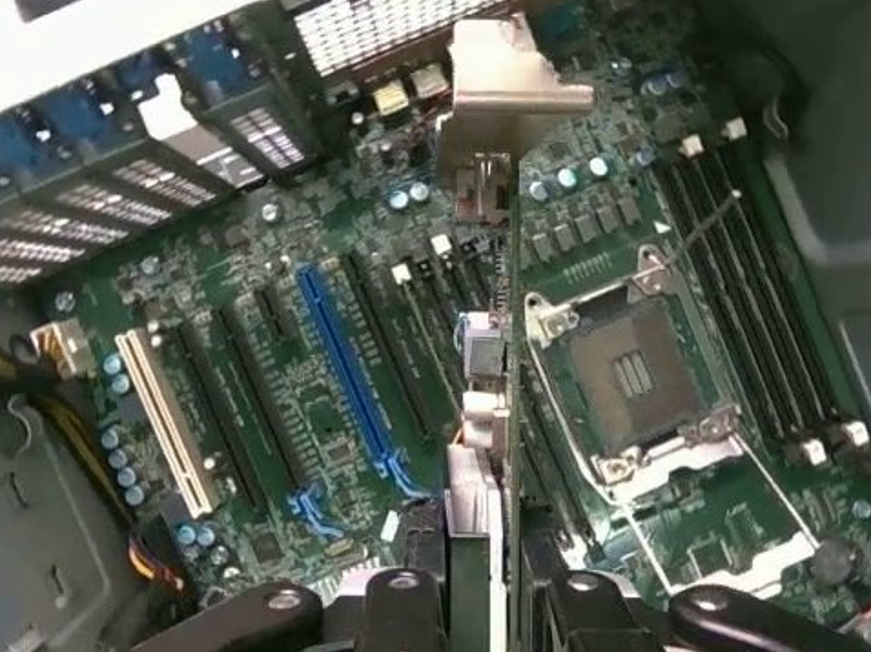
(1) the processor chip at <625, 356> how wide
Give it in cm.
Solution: About 4.8 centimetres.
